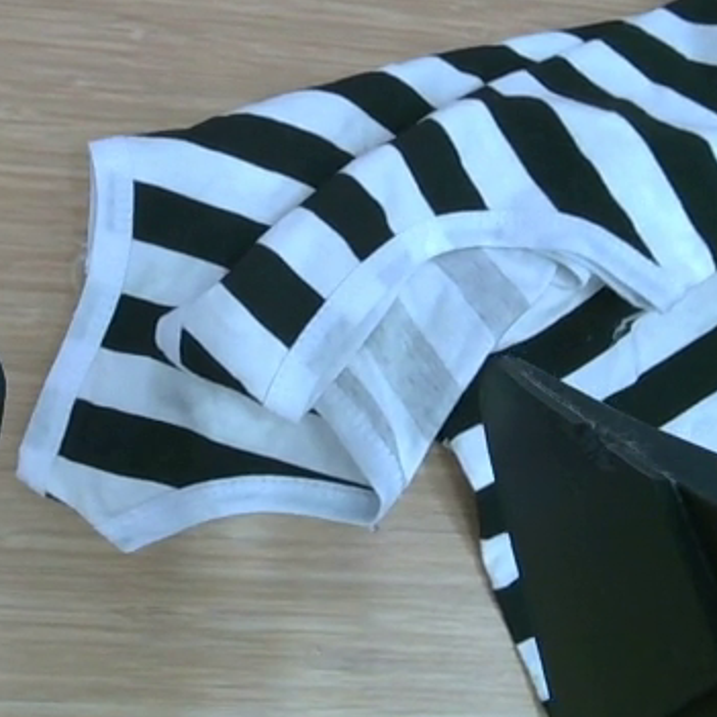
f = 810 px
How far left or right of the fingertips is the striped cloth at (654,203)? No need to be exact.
right: 14 cm
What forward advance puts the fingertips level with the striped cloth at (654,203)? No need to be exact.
about 11 cm
